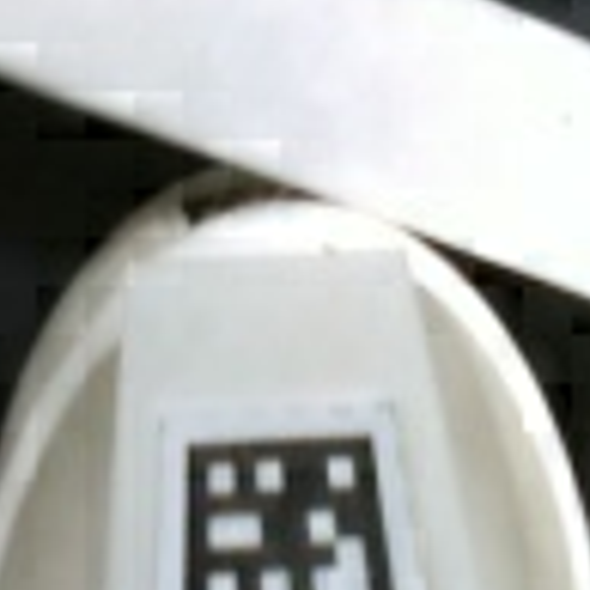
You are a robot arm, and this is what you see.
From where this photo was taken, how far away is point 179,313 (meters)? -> 0.114 m from the camera.
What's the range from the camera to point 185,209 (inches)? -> About 5.9 in from the camera.
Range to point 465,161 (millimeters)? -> 139 mm from the camera.
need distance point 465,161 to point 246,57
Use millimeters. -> ~33 mm
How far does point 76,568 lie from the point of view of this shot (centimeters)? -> 15.4 cm.
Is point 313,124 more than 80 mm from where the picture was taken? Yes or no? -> Yes.
